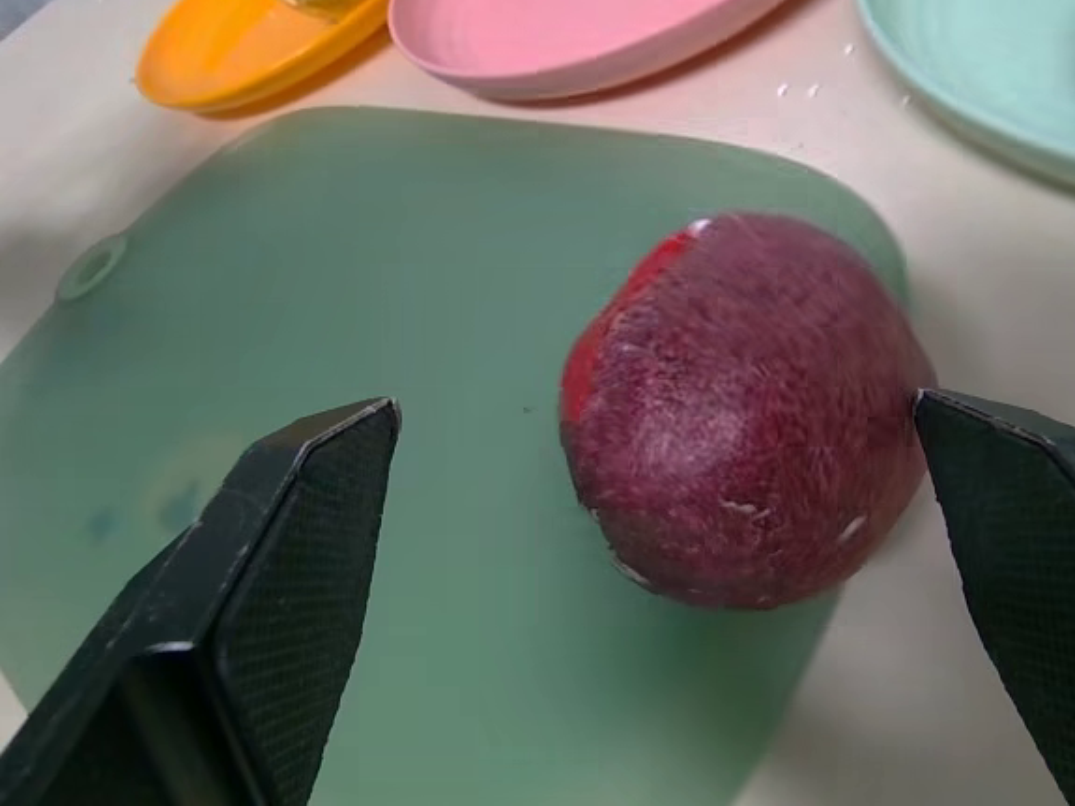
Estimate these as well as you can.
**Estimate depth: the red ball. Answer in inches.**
3.7 inches

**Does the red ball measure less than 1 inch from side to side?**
no

